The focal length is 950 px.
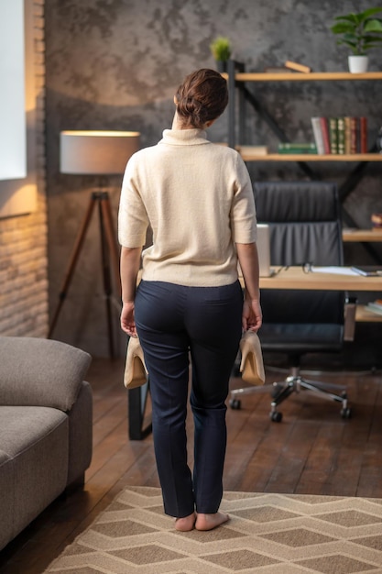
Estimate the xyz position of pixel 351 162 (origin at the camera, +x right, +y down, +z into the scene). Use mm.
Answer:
(986, -764, 5840)

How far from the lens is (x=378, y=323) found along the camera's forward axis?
5969 millimetres

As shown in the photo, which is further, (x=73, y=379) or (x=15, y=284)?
(x=15, y=284)

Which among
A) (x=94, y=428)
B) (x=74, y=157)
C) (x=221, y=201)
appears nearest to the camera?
(x=221, y=201)

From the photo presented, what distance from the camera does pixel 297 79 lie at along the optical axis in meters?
5.50

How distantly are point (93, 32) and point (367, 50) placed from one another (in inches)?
67.7

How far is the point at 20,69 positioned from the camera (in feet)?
18.7

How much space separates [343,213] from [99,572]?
3.45m

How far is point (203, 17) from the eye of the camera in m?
5.86

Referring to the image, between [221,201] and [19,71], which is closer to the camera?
[221,201]

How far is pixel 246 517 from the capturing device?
337cm

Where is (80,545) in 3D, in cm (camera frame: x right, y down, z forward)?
(-36, 85, 312)

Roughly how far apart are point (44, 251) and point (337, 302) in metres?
2.11

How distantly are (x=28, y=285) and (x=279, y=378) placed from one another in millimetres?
1665

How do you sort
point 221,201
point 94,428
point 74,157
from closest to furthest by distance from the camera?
point 221,201, point 94,428, point 74,157

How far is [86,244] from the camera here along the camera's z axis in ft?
20.5

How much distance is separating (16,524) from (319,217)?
8.60 feet

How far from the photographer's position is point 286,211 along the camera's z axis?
16.5 feet

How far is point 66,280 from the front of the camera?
19.6 feet

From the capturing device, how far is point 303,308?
5121mm

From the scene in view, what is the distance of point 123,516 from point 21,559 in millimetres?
456

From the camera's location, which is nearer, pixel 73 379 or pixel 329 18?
pixel 73 379

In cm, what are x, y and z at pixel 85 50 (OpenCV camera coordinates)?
(-67, -151, 606)
